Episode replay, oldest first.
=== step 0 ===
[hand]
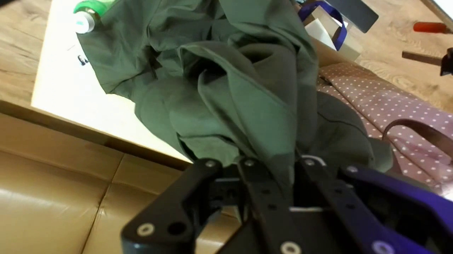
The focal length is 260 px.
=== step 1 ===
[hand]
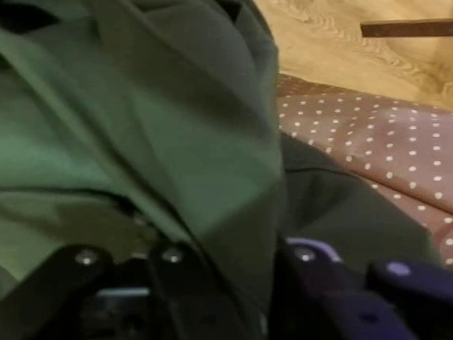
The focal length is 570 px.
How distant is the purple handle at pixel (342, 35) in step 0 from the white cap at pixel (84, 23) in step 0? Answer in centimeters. 80
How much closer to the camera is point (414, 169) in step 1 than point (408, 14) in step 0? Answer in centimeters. 65
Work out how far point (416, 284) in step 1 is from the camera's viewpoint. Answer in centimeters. 13
